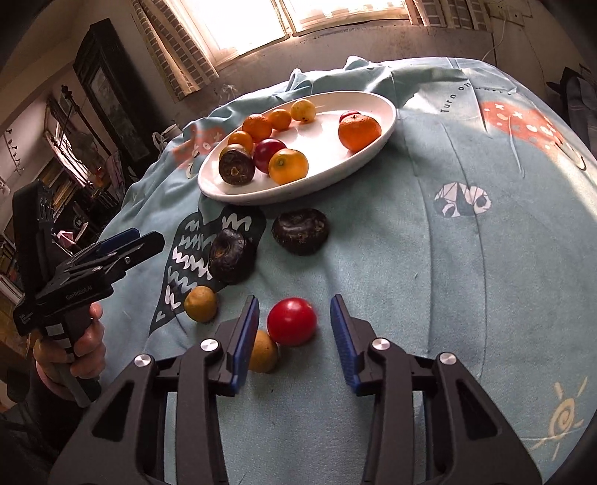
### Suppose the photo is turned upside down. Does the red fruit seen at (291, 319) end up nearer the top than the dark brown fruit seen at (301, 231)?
Yes.

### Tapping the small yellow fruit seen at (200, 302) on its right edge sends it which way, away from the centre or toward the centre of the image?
Away from the centre.

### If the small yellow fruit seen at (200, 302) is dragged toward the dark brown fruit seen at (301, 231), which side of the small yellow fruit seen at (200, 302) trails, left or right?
Left.

